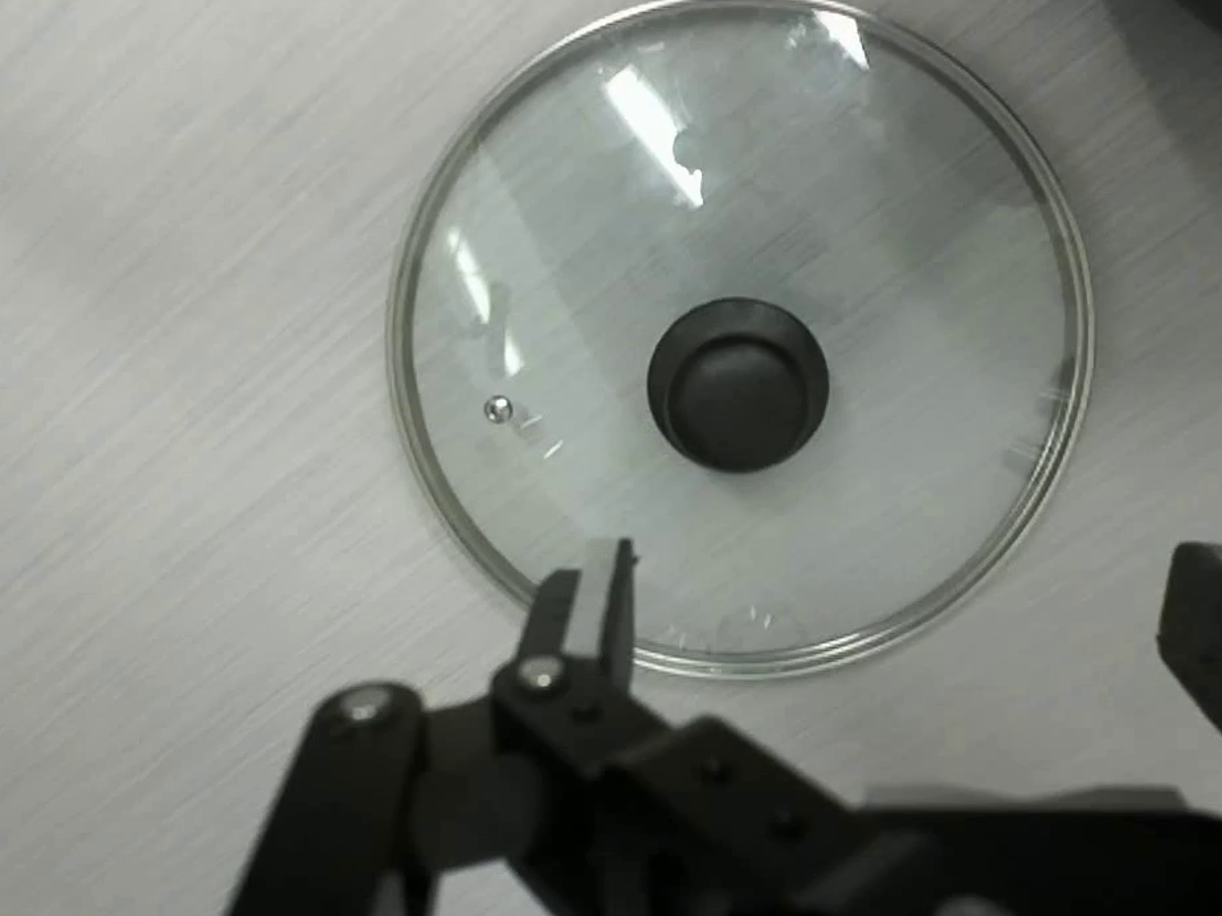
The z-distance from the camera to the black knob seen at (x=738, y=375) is 29 cm.
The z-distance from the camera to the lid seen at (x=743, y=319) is 30 cm.
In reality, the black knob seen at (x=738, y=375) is 6 cm wide.
